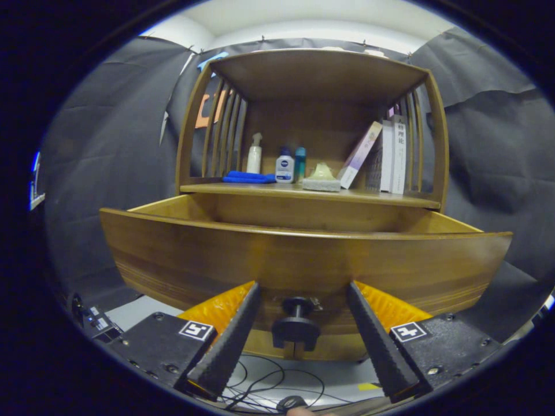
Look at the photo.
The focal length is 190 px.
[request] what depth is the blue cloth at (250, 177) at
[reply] I'd say 0.539 meters.
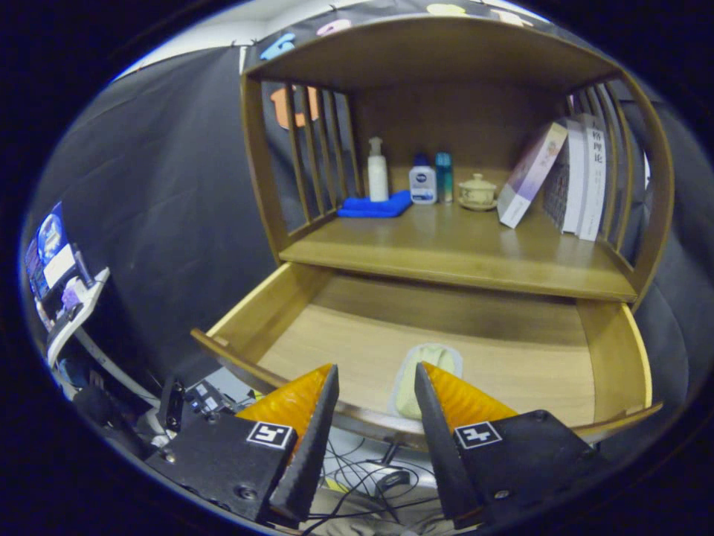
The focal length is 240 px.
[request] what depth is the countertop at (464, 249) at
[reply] I'd say 0.307 meters.
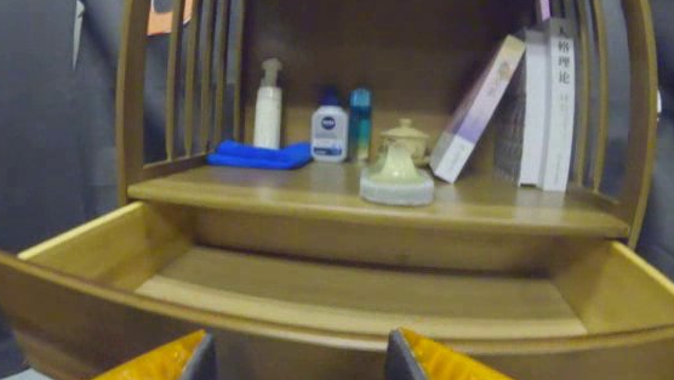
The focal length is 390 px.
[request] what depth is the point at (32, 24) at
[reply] I'd say 0.826 meters.
